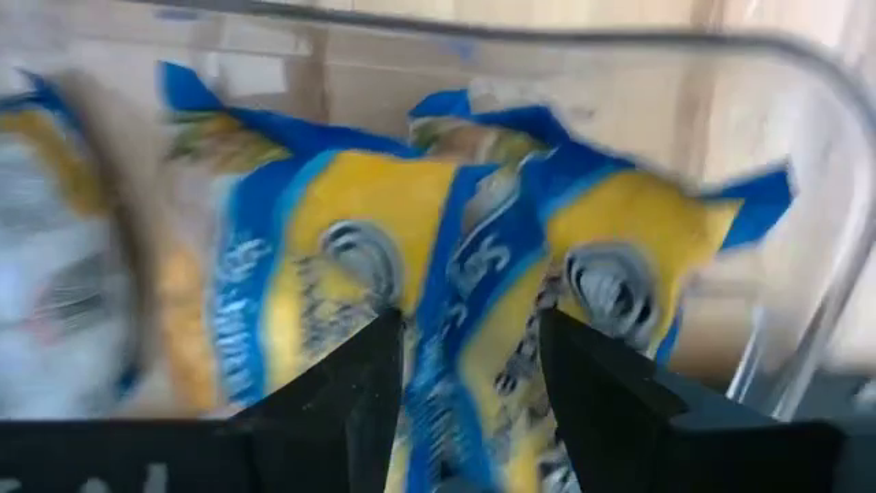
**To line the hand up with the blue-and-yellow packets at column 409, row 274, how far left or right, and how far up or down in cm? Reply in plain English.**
Getting the TCP in line with the blue-and-yellow packets at column 409, row 274 takes 1.6 cm to the left and 1.3 cm up.

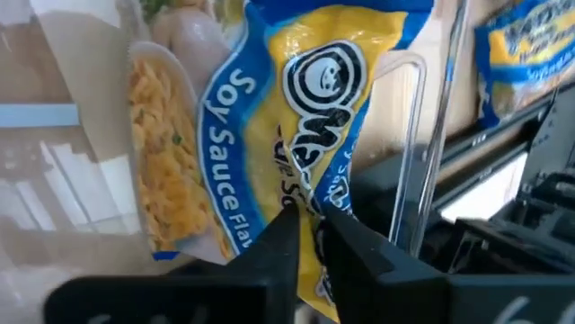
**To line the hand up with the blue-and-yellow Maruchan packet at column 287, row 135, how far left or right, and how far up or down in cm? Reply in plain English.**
Getting the TCP in line with the blue-and-yellow Maruchan packet at column 287, row 135 takes 1.0 cm to the left and 3.3 cm up.

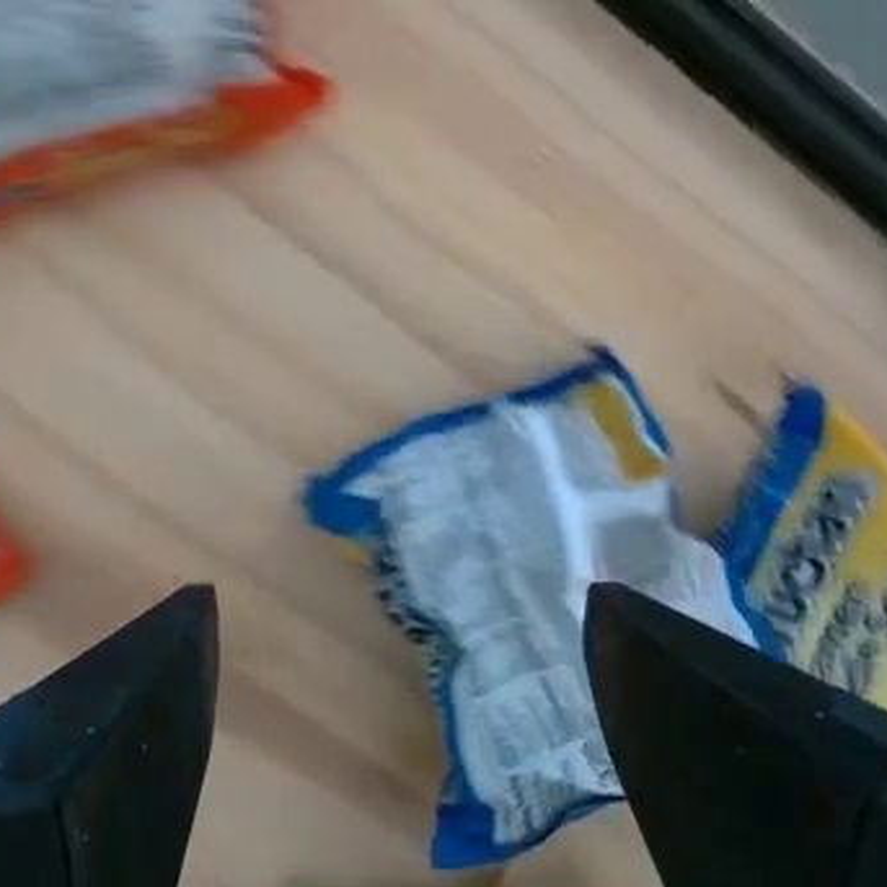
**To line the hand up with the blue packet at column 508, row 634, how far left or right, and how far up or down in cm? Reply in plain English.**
Getting the TCP in line with the blue packet at column 508, row 634 takes 3.6 cm to the right and 6.4 cm down.

